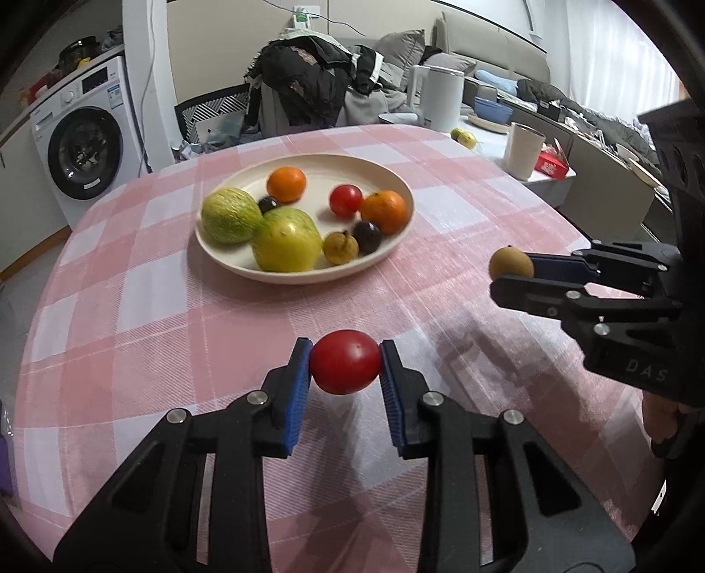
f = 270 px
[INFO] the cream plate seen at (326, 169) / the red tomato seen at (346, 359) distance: 11.3 in
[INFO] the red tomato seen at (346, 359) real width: 1.2 in
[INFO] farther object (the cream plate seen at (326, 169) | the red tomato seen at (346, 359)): The cream plate
